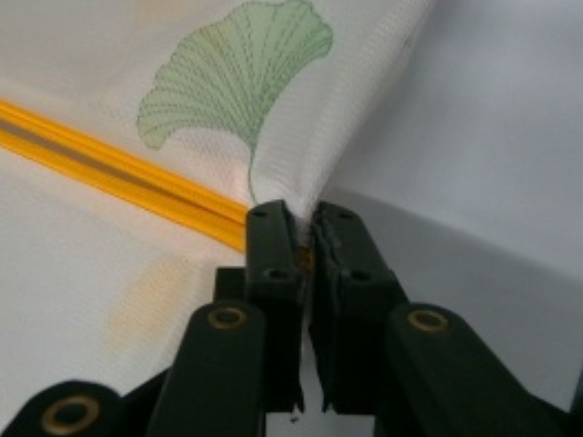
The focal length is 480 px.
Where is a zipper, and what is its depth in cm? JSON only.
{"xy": [58, 147], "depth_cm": 15.2}
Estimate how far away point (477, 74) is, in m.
0.11
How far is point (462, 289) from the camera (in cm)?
10.1
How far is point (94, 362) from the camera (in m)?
0.11
